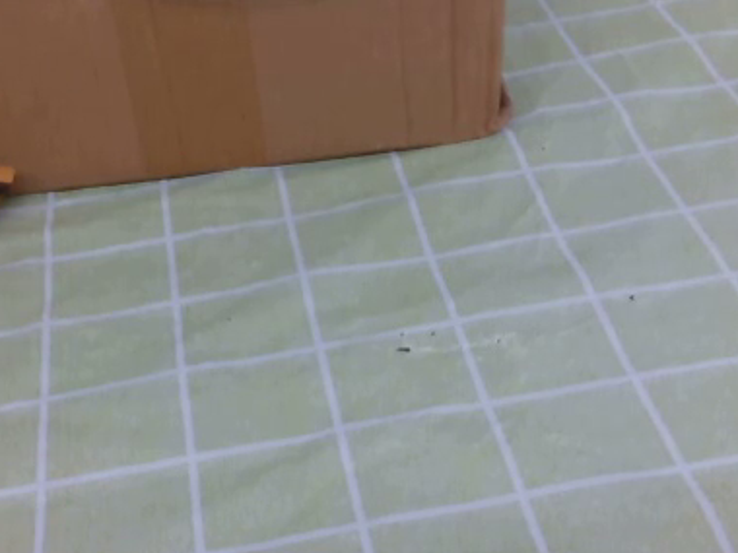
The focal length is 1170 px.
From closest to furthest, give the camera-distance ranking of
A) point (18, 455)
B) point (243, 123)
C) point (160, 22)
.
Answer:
point (18, 455) < point (160, 22) < point (243, 123)

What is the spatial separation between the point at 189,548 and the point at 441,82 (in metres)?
0.221

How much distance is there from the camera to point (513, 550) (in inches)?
13.14

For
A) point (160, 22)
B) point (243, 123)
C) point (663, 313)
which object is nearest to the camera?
point (663, 313)

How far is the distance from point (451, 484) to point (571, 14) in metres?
0.302

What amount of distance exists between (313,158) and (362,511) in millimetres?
189

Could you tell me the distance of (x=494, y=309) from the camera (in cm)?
41.5

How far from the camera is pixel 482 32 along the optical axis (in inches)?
18.12

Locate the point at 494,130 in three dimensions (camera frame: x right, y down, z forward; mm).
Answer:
(52, -60, 497)

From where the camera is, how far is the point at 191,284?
1.438 ft

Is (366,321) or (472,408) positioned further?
(366,321)

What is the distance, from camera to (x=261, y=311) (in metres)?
0.423

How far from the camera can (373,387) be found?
0.388 metres

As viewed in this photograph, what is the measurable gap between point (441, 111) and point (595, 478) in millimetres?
187

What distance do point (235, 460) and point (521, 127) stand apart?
0.211 m

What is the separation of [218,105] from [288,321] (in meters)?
0.104

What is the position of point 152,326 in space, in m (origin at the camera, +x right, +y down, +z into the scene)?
(-0.078, 0.018, 0.421)

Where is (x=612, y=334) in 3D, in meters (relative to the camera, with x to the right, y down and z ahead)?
(0.081, 0.020, 0.401)

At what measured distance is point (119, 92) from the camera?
46.0 cm

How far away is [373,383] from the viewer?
390 millimetres

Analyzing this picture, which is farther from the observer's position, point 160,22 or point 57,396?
point 160,22

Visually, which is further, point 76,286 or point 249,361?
point 76,286

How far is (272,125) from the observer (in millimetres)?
480
